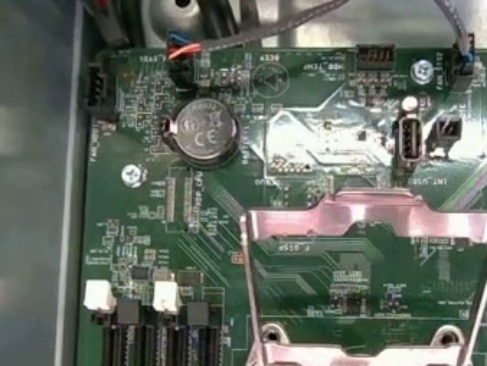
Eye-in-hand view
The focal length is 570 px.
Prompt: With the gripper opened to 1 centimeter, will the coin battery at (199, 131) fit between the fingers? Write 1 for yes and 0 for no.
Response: 0

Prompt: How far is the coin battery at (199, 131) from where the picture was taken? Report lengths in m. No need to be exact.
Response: 0.18 meters

